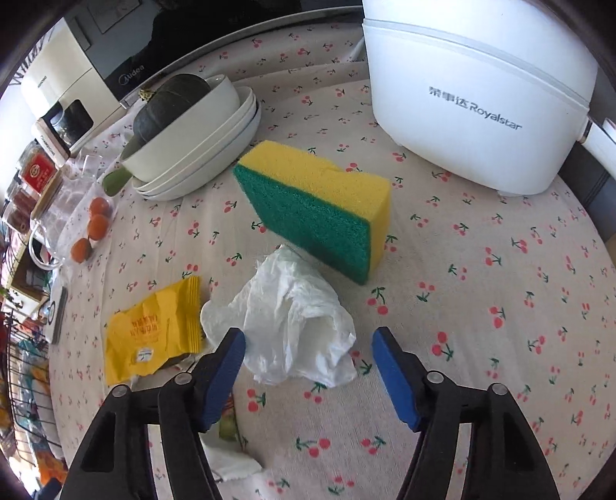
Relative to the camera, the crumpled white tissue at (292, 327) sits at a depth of 11.9 cm.
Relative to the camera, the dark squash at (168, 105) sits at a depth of 15.3 cm.
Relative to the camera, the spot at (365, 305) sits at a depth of 13.2 cm.
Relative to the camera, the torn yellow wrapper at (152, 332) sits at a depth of 15.0 cm.
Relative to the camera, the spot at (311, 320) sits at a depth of 12.4 cm.
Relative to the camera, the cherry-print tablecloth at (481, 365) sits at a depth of 10.1 cm.
